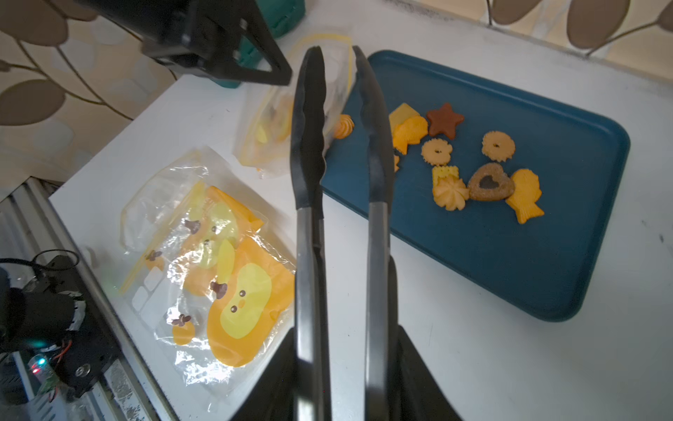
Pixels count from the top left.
**Which half of the photo could you skip when looking for the orange fish cookie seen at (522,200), left or right?**
left

**Would a small rightward step of the gripper, as seen by the wrist camera, shrink its side-to-side gap to the orange fish cookie?**
yes

